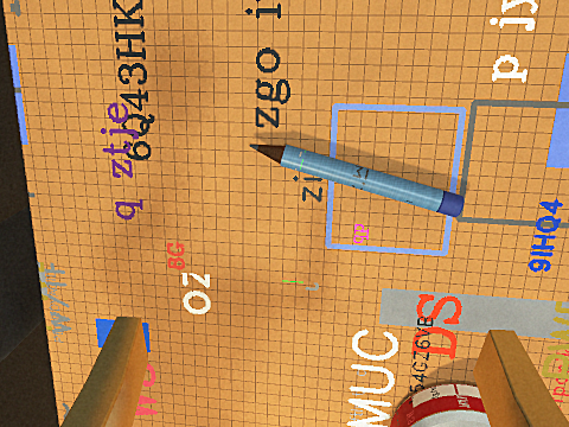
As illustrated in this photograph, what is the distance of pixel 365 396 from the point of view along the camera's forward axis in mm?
379

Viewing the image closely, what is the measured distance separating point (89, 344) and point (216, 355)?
9.3cm

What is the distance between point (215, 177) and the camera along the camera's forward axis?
1.116 ft

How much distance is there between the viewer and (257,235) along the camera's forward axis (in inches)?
13.76

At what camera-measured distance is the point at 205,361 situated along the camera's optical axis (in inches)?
15.13

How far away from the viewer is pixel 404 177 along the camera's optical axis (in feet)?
1.074

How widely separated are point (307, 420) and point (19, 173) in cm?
67.2

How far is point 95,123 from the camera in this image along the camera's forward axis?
0.338m

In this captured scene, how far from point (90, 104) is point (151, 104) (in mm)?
39

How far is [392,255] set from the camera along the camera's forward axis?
0.344 meters

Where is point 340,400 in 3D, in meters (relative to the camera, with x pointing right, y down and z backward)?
(0.038, 0.128, -0.382)

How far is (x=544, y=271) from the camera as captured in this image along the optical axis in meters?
0.336

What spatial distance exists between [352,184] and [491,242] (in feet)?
0.298

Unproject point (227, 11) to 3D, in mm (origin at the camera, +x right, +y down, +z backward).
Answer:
(-32, -112, -308)
